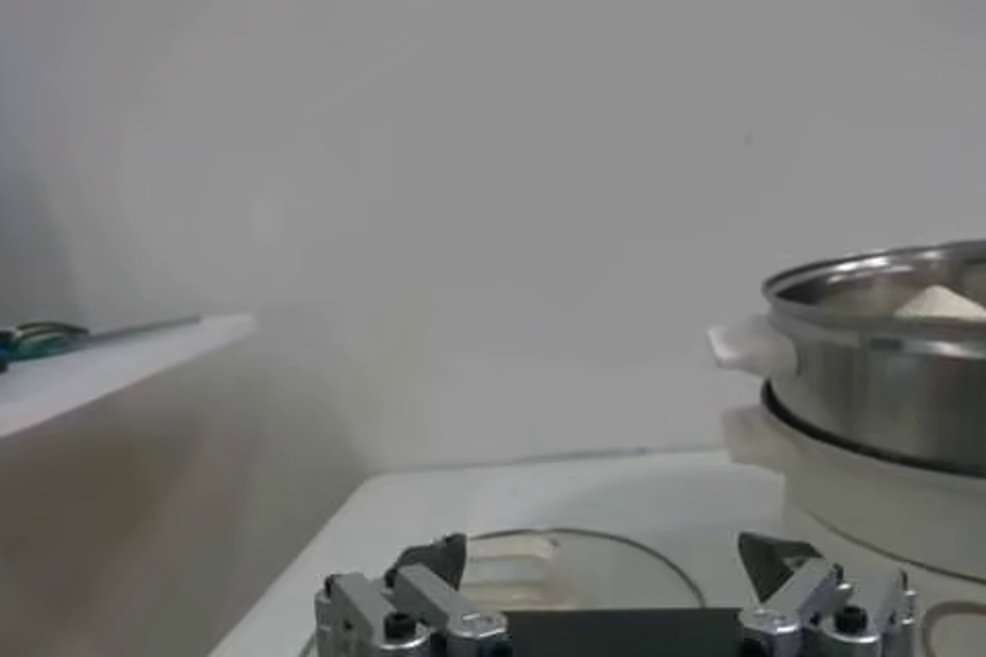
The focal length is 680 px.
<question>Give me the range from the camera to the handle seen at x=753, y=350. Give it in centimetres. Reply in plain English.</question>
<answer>Estimated at 39 centimeters.</answer>
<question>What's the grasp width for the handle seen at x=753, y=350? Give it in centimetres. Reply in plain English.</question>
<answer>The handle seen at x=753, y=350: about 5 centimeters.</answer>
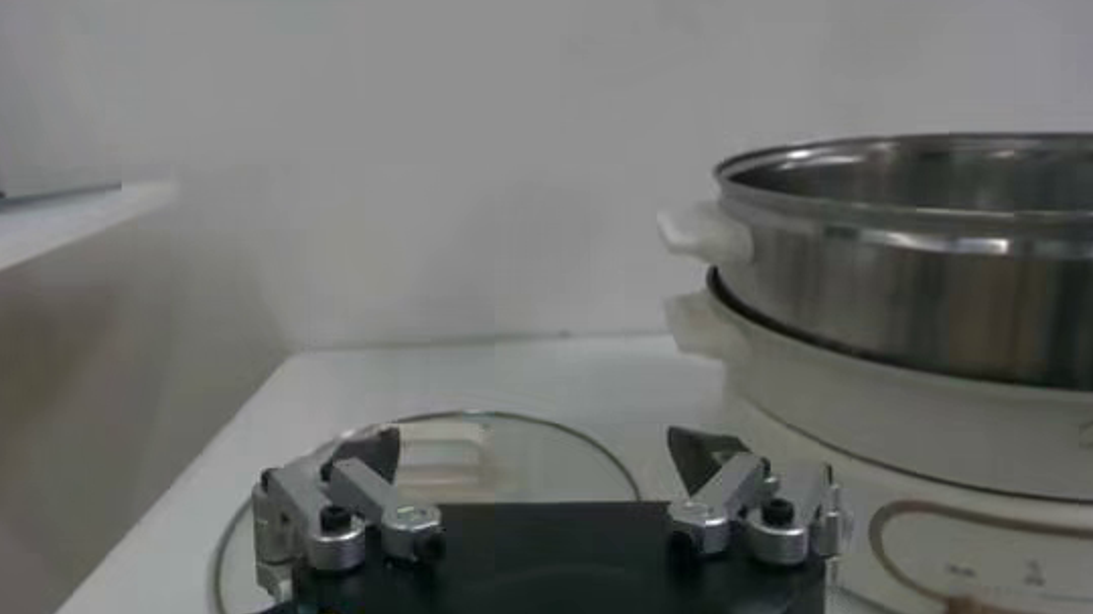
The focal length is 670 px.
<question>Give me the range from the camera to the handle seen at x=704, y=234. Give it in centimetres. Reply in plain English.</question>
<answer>Estimated at 37 centimeters.</answer>
